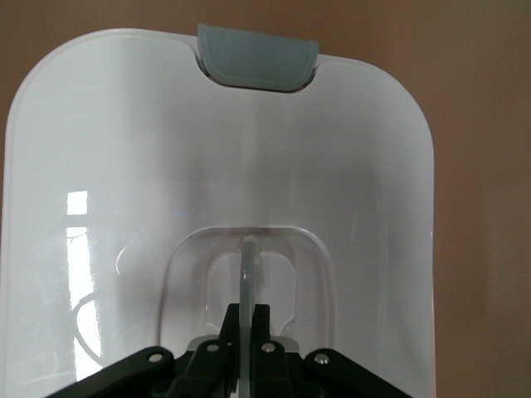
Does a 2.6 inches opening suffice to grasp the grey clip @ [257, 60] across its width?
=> Yes.
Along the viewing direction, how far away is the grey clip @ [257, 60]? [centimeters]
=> 19.6 centimeters.
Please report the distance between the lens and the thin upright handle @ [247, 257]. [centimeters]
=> 18.4 centimeters.
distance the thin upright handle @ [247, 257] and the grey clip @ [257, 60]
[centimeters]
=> 11.9 centimeters.
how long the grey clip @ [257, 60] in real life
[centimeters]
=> 7.0 centimeters.
